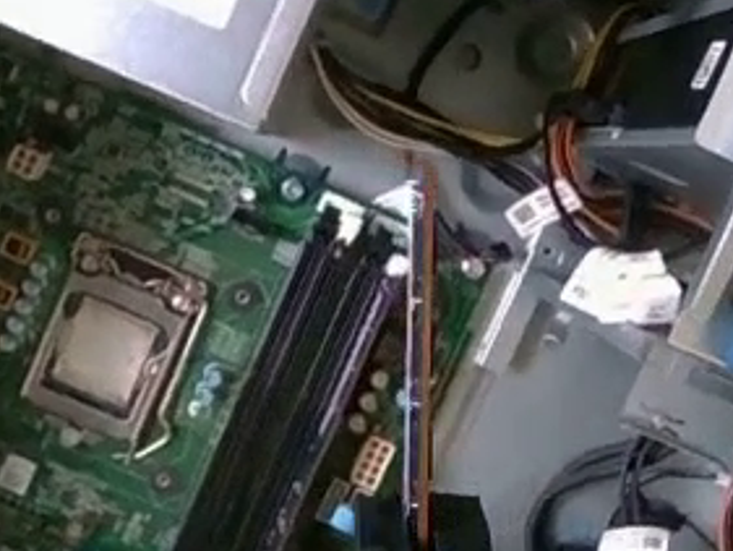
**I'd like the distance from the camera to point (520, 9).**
0.381 m

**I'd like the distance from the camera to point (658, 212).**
0.374 m

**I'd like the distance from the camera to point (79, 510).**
0.387 m

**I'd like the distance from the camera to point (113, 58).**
0.228 m

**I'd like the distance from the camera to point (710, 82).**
0.241 m

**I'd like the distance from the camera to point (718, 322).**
0.241 m

